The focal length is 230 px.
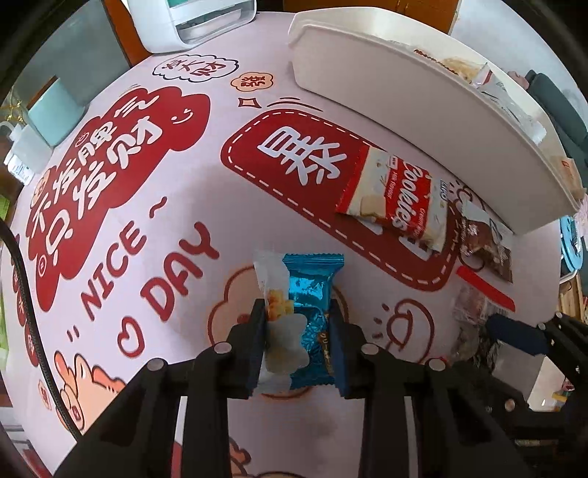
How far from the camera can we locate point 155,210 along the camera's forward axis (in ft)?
0.510

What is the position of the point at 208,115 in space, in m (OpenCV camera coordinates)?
(-0.085, -0.138, 0.191)

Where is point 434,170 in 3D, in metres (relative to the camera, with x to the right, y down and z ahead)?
(0.127, -0.071, 0.164)

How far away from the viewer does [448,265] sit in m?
0.137

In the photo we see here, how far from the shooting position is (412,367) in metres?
0.067

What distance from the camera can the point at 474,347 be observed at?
11.3cm

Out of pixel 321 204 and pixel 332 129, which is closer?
pixel 321 204

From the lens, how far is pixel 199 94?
20.8 cm

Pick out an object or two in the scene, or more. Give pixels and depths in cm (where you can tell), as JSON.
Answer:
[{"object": "teal container", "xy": [55, 110]}, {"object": "white appliance", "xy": [198, 18]}, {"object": "blue-and-white snack packet", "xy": [304, 294], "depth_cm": 11.2}, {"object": "pink printed tablecloth", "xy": [146, 205], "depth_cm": 15.8}, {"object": "black cable", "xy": [22, 276]}]

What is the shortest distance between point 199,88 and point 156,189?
0.161 metres

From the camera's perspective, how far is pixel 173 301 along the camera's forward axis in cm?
13.3

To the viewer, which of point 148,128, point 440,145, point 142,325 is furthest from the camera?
point 148,128

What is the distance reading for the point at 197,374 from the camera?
0.062 metres

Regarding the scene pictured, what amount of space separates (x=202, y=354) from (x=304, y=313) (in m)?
0.054

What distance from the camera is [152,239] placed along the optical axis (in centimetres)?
14.7

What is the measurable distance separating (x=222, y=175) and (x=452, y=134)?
0.188 metres

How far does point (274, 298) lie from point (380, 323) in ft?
0.222
